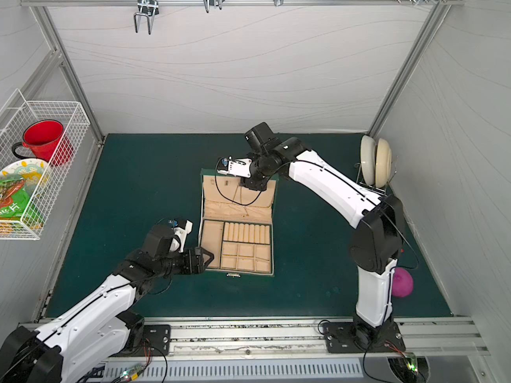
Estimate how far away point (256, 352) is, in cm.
74.3
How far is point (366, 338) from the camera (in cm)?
65.1
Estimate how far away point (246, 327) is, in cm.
78.2
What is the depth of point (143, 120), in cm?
119.6
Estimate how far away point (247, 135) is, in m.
0.713
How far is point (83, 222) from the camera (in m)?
0.980
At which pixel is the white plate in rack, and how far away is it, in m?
(368, 143), 0.980 m
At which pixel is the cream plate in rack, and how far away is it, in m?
(383, 158), 0.942 m
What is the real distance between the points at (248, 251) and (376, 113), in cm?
80.0
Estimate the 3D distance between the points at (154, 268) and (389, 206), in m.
0.502
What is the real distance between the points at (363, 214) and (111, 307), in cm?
48.9
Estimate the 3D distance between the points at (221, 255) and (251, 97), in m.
0.618
